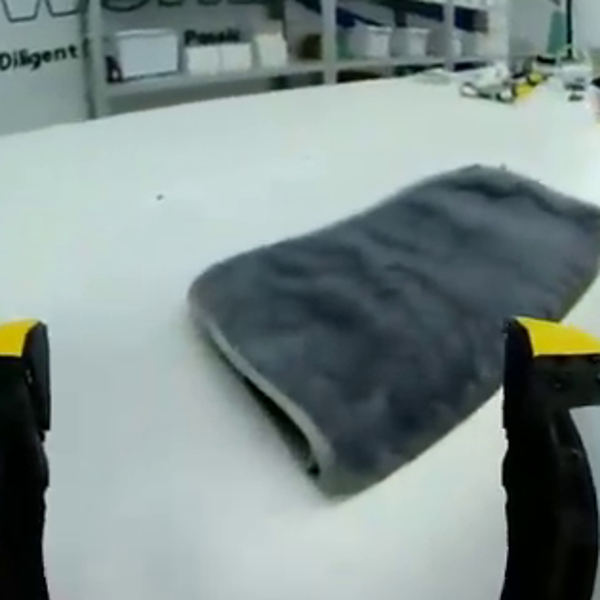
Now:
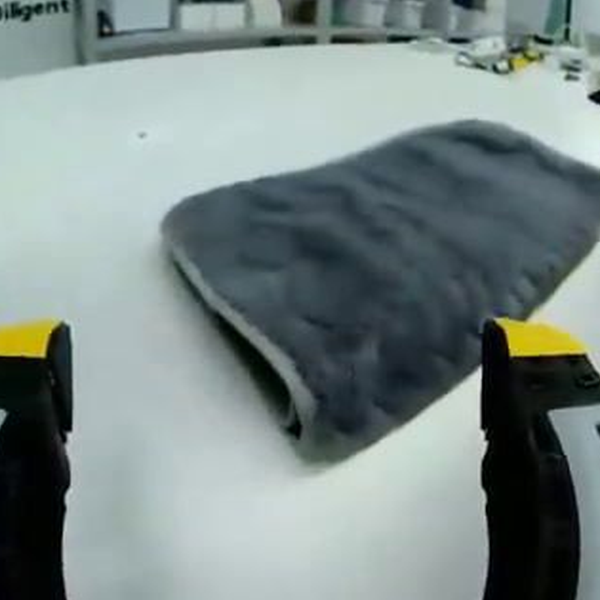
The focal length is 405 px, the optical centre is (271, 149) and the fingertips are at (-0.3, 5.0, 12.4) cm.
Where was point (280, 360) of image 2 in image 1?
[299, 414]
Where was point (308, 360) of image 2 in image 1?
[324, 413]
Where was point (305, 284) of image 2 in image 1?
[321, 344]
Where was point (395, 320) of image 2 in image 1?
[401, 372]
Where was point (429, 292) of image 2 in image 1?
[431, 344]
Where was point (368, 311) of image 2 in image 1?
[377, 365]
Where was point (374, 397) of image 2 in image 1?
[383, 439]
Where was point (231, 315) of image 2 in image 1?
[257, 377]
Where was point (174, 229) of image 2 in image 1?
[201, 297]
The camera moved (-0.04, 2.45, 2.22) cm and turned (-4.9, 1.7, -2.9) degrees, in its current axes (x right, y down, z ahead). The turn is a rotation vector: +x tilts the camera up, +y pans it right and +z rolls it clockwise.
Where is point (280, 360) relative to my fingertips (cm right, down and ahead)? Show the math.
Same point in image 1: (299, 414)
Lens distortion: too large to triangulate
Depth by eye ~ 13.6 cm
Right of the camera ~ 0.3 cm
Down from the camera ~ 7.9 cm
Offset = (right, down, depth) - fingertips = (0.3, 7.9, 13.6) - (-0.3, 5.0, 12.4) = (0.6, 2.9, 1.2) cm
Between the fingers? no
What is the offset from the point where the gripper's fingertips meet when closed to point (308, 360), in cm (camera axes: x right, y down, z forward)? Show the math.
Same point in image 1: (324, 413)
Lens distortion: too large to triangulate
Depth by eye ~ 13.7 cm
Right of the camera ~ 1.4 cm
Down from the camera ~ 7.9 cm
Offset = (right, down, depth) - fingertips = (1.4, 7.9, 13.7) - (-0.3, 5.0, 12.4) = (1.7, 2.9, 1.3) cm
Between the fingers? no
